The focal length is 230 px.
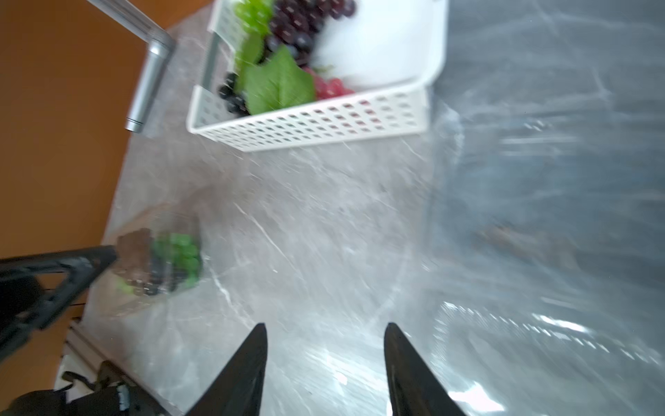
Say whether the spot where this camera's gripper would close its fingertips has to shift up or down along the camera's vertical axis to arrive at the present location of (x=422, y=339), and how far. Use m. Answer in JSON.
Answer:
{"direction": "down", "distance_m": 0.061}

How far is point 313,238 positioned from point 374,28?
25.6 cm

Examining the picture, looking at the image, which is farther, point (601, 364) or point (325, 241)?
point (325, 241)

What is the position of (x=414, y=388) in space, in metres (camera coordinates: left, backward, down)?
(-0.025, -0.065, 0.048)

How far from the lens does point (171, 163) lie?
1.548ft

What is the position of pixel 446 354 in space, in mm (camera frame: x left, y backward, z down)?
(-102, -195, 118)

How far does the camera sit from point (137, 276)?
0.310 meters

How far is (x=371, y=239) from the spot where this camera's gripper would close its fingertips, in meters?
0.158

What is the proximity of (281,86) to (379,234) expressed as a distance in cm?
18.1

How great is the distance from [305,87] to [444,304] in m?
0.244

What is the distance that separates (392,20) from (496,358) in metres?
0.338

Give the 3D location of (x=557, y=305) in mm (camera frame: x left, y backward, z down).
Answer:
(-169, -169, 69)

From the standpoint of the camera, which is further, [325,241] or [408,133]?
[325,241]

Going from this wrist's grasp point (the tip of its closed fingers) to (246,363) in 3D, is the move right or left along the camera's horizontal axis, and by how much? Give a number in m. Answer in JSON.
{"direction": "left", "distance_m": 0.025}

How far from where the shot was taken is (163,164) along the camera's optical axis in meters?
0.489

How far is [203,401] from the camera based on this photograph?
6.0 cm

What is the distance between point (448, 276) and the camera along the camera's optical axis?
0.206m

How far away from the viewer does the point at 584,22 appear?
0.634ft

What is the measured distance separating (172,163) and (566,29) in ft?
1.920

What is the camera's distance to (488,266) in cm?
19.3

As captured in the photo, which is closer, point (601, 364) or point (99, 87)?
point (601, 364)

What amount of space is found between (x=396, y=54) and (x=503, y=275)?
9.40 inches

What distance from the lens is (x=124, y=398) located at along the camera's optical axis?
1.224 ft

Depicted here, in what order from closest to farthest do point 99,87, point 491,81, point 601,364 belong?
point 601,364
point 491,81
point 99,87

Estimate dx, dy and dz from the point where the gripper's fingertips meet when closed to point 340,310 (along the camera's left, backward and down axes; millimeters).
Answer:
(-16, -151, 54)

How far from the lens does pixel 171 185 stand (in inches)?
17.95

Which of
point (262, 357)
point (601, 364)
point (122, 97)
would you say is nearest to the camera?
point (262, 357)
